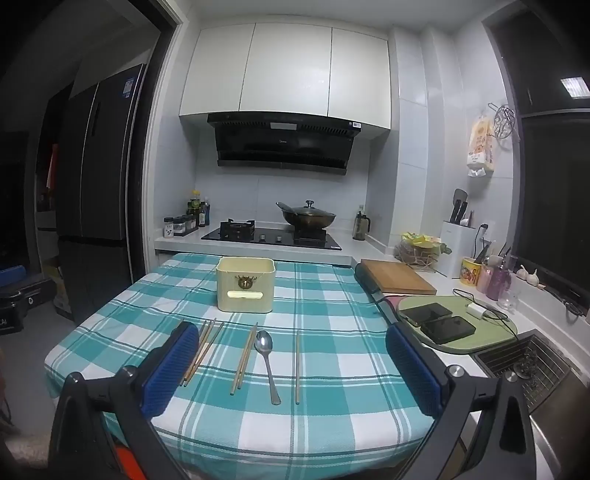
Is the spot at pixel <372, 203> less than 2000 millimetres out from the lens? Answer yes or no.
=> yes
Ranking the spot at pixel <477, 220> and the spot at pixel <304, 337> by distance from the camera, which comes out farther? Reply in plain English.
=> The spot at pixel <477, 220> is further.
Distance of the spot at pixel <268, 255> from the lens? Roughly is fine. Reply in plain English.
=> Depth: 1081 millimetres.
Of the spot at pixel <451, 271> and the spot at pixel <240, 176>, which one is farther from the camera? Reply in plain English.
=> The spot at pixel <240, 176>, I'd say.
